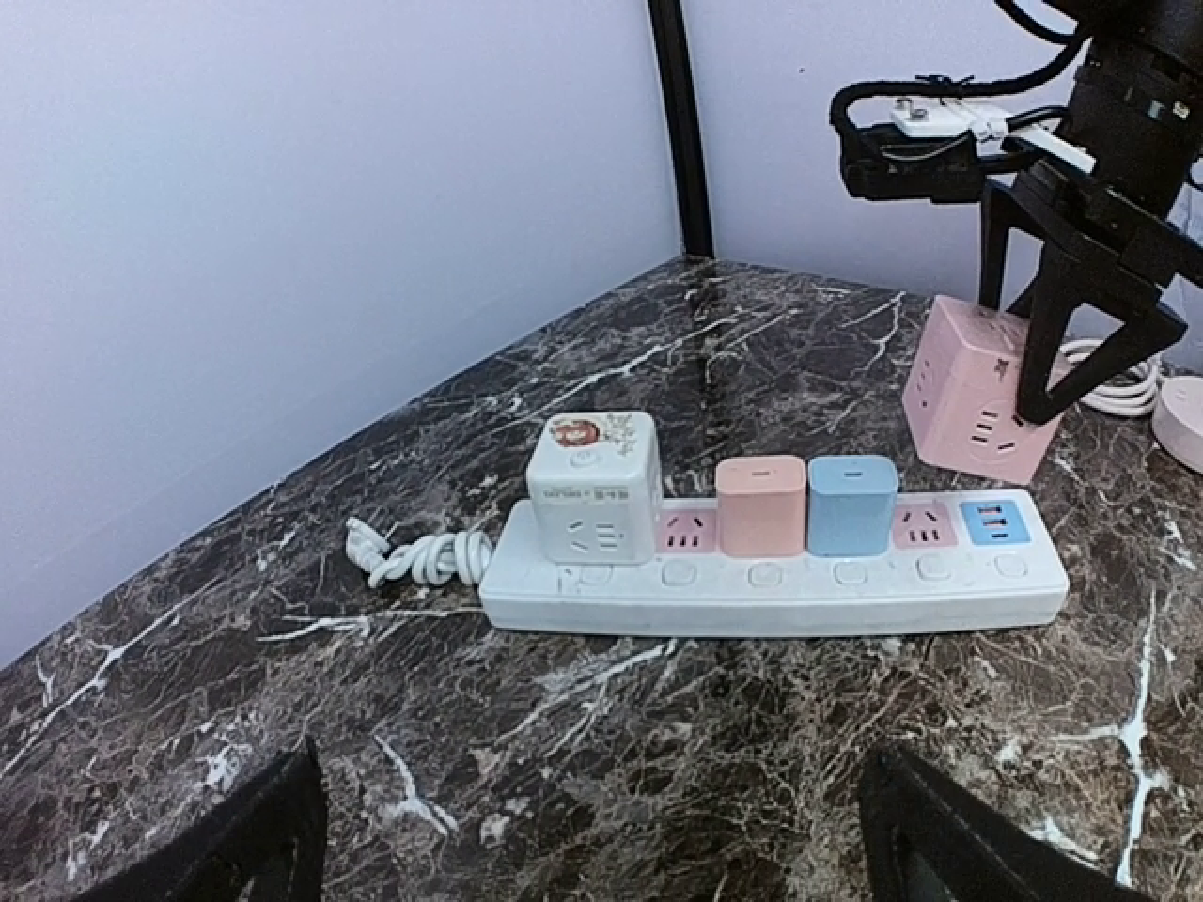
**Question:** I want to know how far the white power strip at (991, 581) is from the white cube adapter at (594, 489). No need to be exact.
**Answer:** approximately 20 cm

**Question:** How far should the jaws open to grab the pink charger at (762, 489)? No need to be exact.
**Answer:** approximately 4 cm

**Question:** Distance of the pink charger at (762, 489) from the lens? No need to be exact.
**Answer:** approximately 29 cm

